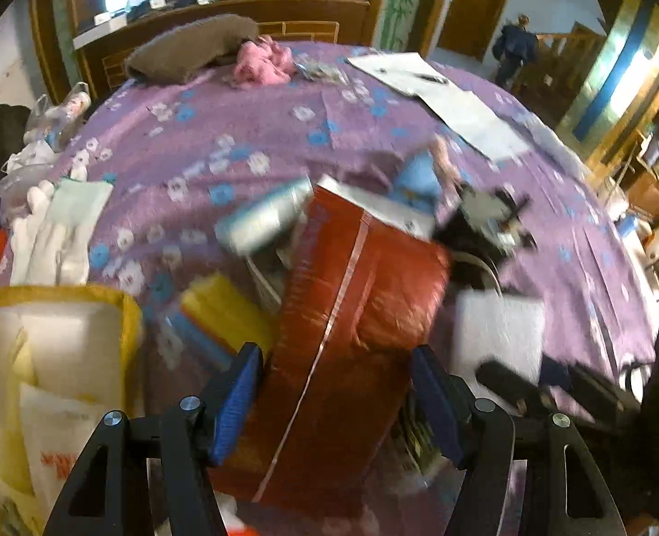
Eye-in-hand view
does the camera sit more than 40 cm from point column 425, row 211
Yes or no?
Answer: No.
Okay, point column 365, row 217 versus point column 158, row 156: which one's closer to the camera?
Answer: Point column 365, row 217.
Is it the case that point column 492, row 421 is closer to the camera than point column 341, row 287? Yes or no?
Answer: Yes.
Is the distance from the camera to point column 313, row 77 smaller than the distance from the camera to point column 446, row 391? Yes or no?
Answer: No.
